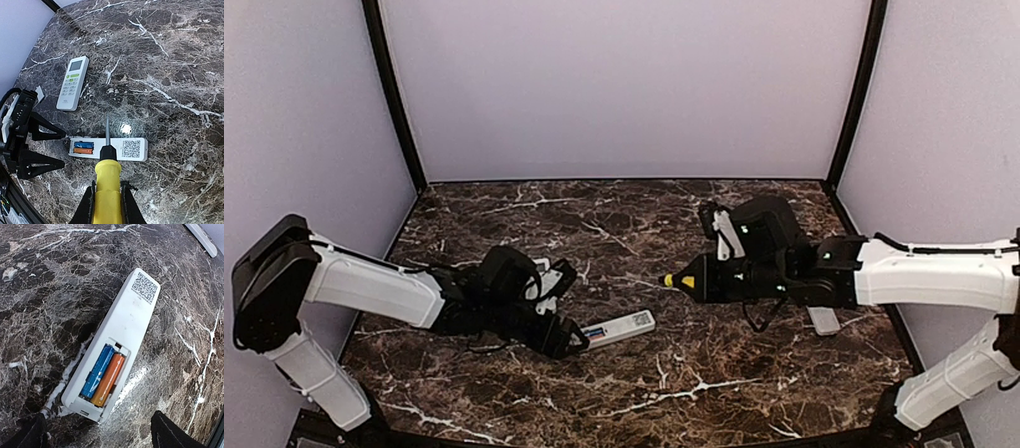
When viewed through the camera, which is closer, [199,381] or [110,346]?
[110,346]

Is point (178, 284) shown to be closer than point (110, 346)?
No

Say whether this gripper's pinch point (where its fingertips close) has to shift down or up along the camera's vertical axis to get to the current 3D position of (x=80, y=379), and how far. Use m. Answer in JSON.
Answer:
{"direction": "up", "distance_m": 0.024}

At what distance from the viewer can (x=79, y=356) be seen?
0.427ft

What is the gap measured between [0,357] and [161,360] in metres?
0.155

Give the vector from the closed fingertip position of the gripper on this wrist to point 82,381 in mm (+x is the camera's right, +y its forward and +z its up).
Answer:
(-13, 15, 22)

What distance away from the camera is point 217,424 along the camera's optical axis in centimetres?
20.1

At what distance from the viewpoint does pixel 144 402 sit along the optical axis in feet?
0.485

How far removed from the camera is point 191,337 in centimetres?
20.4

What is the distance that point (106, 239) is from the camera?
179mm

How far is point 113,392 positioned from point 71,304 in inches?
3.23

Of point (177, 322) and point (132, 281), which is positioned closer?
point (132, 281)

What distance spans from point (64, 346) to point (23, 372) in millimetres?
39

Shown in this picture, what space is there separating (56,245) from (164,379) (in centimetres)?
18.6

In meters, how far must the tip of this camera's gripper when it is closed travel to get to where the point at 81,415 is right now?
0.033

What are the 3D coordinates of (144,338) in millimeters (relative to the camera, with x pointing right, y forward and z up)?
(34, 165, -3)

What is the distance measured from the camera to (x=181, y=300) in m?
0.213

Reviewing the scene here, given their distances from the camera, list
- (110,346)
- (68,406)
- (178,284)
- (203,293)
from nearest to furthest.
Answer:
(68,406), (110,346), (178,284), (203,293)

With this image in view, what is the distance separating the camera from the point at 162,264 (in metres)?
0.215

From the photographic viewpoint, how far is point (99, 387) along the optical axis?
112 millimetres

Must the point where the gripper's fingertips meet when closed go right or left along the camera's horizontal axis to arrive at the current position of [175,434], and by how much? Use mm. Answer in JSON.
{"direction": "right", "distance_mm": 39}

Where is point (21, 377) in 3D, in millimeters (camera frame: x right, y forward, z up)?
(-68, 105, -32)

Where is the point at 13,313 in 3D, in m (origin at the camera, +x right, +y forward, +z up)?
(-0.080, 0.113, 0.019)

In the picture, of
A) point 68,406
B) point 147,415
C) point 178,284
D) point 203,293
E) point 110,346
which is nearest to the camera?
point 68,406

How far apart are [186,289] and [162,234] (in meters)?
0.117

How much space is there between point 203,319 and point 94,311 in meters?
0.183

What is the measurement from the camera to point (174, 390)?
16.9 centimetres
